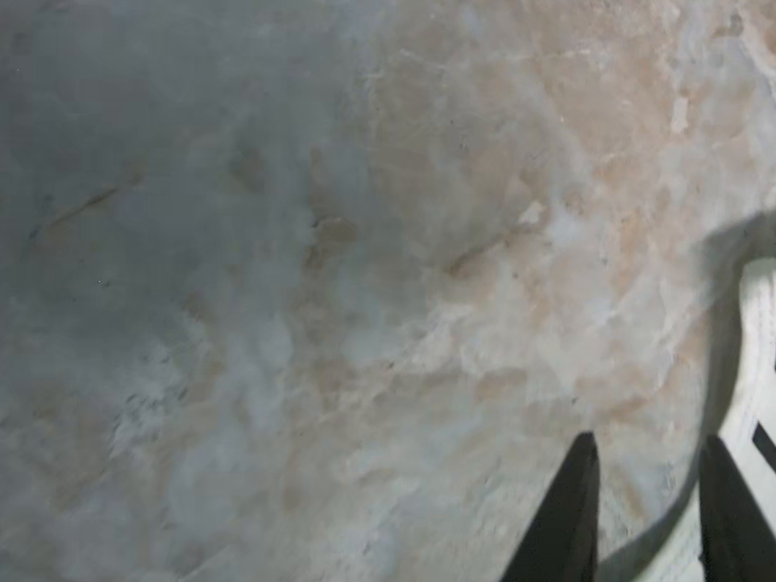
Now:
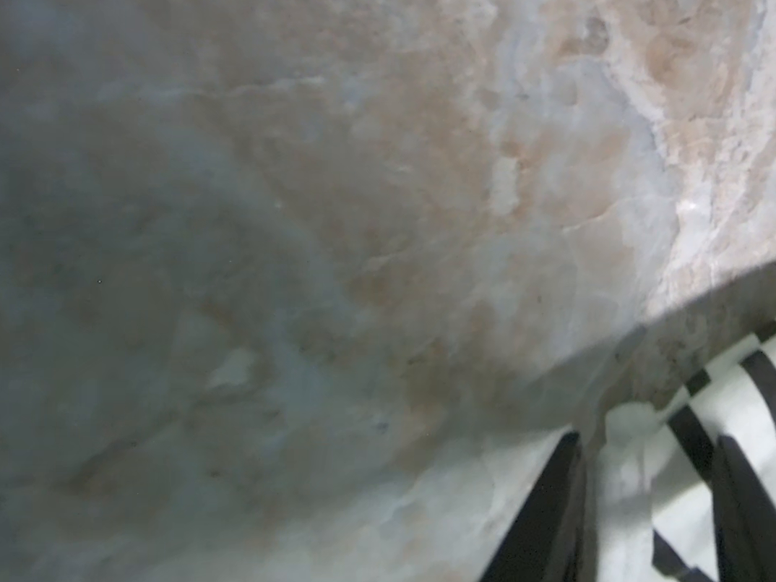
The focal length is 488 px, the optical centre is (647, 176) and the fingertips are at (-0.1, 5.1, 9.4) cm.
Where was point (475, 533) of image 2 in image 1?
[653, 345]
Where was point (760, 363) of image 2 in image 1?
out of view
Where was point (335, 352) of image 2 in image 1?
[583, 209]
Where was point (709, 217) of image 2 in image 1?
out of view
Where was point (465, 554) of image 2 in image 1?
[646, 359]
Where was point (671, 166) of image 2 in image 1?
out of view
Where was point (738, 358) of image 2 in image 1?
out of view
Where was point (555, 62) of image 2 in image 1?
[711, 41]
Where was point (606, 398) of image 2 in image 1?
[738, 261]
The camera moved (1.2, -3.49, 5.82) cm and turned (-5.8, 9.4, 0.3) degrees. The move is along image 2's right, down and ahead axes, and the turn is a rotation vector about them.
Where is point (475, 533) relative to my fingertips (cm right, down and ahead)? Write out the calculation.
In image 1: (653, 345)
Lens distortion: small
Corrected for the turn = (653, 345) rotated by (5.8, -9.4, -0.3) degrees = (574, 293)
Parallax in y = 293 − 533 = -240 px
Pixels from centre = 293 − 176 = 117 px
Depth = (focal length × move down − pixels from centre × move ahead) ÷ parallax = (488 × (-3.49) − 117 × 5.82) ÷ (-240) = (-1703.12 − 680.94) ÷ (-240) = -2384.06 ÷ (-240) = 9.9 cm
Right of the camera ≈ -3.5 cm
Down from the camera ≈ 6.8 cm
Offset = (right, down, depth) − fingertips = (-3.5, 6.8, 9.9) − (-0.1, 5.1, 9.4) = (-3.4, 1.7, 0.5) cm
If I closed now, would that point be between the fingertips? maybe
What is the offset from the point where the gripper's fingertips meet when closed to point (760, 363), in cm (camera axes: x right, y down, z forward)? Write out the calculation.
In image 1: out of view, so can't triangulate
Depth ≈ 10.0 cm
Right of the camera ≈ 2.3 cm
Down from the camera ≈ 3.6 cm
Offset = (right, down, depth) − fingertips = (2.3, 3.6, 10.0) − (-0.1, 5.1, 9.4) = (2.4, -1.5, 0.6) cm
If I closed now, would that point be between the fingertips? maybe
